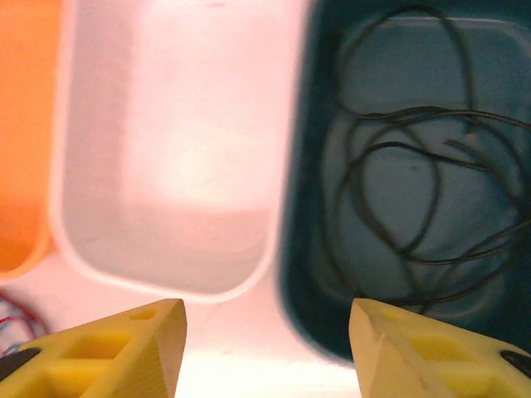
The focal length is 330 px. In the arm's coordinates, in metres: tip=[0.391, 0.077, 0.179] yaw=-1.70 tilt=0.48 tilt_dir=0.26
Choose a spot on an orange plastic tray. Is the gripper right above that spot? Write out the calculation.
Orange plastic tray: at (28, 21)
Going straight down, the gripper lands at: (306, 240)
Gap right in the picture ≈ -0.256 m
Gap up in the picture ≈ 0.192 m
Picture right, in the arm's axes = (cos(yaw), sin(yaw)) = (cos(-1.70), sin(-1.70)) = (-0.129, -0.992)
Picture up, in the arm's axes = (-sin(yaw), cos(yaw)) = (0.992, -0.129)
Move = gap right × picture right + gap up × picture up = -0.256 × (-0.129, -0.992) + 0.192 × (0.992, -0.129) = (0.223, 0.229) m
New position = tip + move = (0.391, 0.077) + (0.223, 0.229) = (0.614, 0.306) m
Distance to move = √(0.223² + 0.229²) = 0.320 m
Lined up (within 0.02 m)? 0.320 ≥ 0.02, so no
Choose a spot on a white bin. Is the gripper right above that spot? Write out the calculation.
White bin: at (176, 93)
Going straight down, the gripper lands at: (306, 240)
Gap right in the picture ≈ -0.110 m
Gap up in the picture ≈ 0.118 m
Picture right, in the arm's axes = (cos(yaw), sin(yaw)) = (cos(-1.70), sin(-1.70)) = (-0.129, -0.992)
Picture up, in the arm's axes = (-sin(yaw), cos(yaw)) = (0.992, -0.129)
Move = gap right × picture right + gap up × picture up = -0.110 × (-0.129, -0.992) + 0.118 × (0.992, -0.129) = (0.131, 0.094) m
New position = tip + move = (0.391, 0.077) + (0.131, 0.094) = (0.522, 0.171) m
Distance to move = √(0.131² + 0.094²) = 0.161 m
Lined up (within 0.02 m)? 0.161 ≥ 0.02, so no
